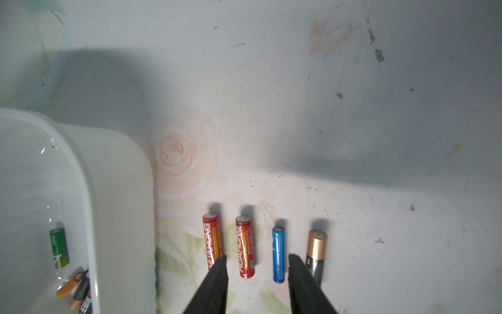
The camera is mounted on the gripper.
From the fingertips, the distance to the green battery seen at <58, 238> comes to 243 millimeters.
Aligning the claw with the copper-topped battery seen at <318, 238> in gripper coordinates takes 50 millimeters right and 21 millimeters down.
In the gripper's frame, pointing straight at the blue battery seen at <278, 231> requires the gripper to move down.
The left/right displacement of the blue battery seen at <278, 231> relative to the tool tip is 21 millimeters right.
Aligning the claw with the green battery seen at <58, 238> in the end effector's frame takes 219 millimeters left and 73 millimeters down.
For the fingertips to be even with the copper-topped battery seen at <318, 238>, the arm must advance 33 millimeters.
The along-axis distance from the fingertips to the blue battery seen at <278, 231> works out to 42 millimeters.
